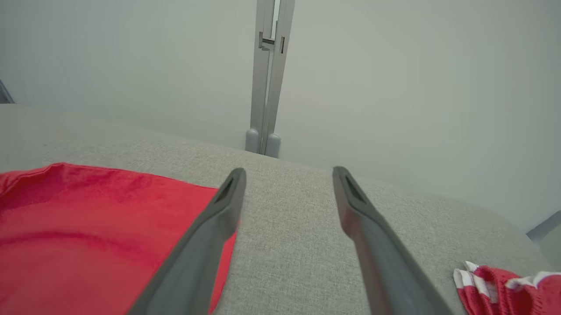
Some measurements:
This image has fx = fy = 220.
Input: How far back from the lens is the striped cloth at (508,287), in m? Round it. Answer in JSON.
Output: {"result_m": 0.21}
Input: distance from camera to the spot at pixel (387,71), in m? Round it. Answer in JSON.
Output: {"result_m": 0.50}
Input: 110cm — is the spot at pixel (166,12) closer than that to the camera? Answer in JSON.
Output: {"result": true}
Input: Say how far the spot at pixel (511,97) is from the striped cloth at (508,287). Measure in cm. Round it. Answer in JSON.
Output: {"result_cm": 50}
